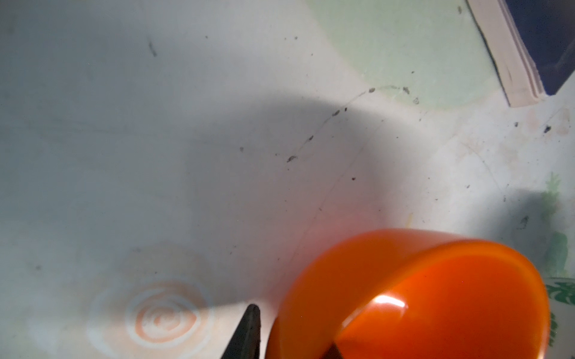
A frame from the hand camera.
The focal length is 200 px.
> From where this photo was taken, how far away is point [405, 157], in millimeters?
It's 112 mm away.
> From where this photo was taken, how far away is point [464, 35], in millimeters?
It's 105 mm away.
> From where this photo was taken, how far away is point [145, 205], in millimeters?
It's 83 mm away.
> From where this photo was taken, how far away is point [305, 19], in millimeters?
It's 85 mm away.
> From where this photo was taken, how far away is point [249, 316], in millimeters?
It's 84 mm away.
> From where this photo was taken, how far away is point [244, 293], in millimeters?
It's 100 mm away.
